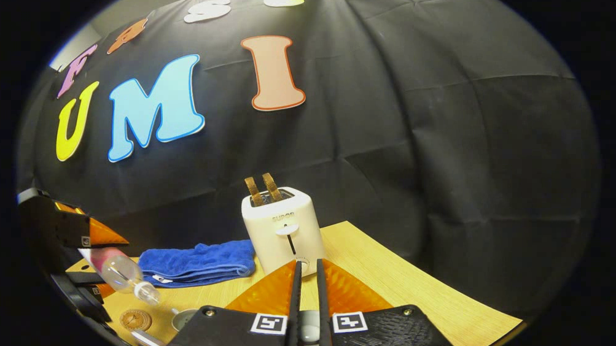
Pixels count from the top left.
How much distance separates the camera from the surface at x=255, y=309?
0.073 m

How much distance separates the camera from the folded blue towel near x=199, y=264?
0.345 m

How much distance separates the camera from the white toaster near x=283, y=229?
0.290 m

How much distance separates the camera from the surface at x=370, y=191?
0.542 m

How much distance separates the camera from the surface at x=338, y=183?
0.569 m

How much distance separates the camera from the surface at x=408, y=77?
0.415 m

Guess how far the surface at x=386, y=73 is from the lens.
0.464 m

What distance separates the folded blue towel near x=199, y=264 from the white toaster near x=283, y=229?
0.249 m

